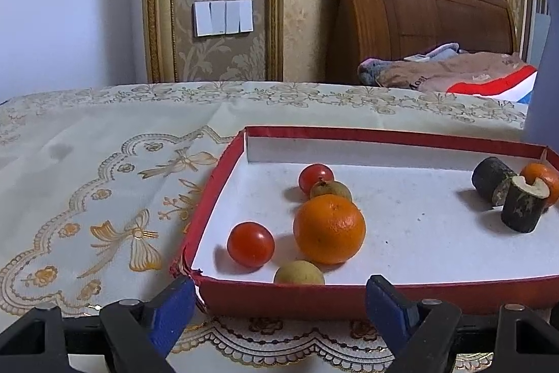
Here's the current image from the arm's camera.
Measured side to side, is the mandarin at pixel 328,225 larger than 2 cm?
yes

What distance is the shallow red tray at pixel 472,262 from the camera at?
23.1 cm

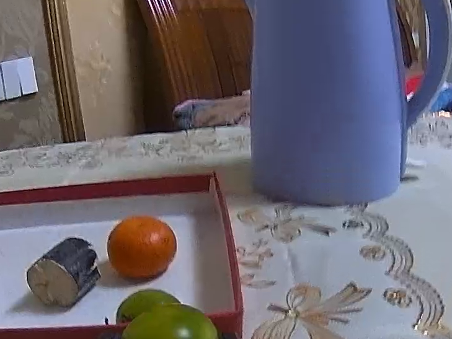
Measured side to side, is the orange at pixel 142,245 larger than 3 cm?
yes

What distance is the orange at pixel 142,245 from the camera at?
28.7 cm

